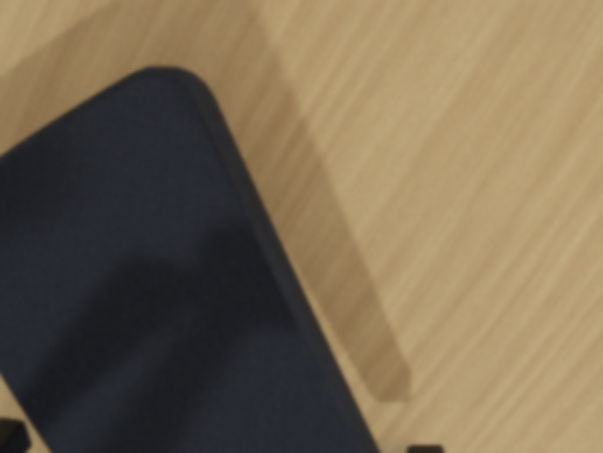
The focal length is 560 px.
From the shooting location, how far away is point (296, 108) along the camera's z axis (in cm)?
9.4

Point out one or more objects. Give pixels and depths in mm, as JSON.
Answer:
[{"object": "phone", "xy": [181, 369], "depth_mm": 99}]

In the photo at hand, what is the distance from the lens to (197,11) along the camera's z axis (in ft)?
0.302

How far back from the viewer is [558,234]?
0.094m

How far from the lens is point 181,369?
99 millimetres

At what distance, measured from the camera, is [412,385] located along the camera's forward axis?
0.104m

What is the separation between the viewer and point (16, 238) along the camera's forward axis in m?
0.097
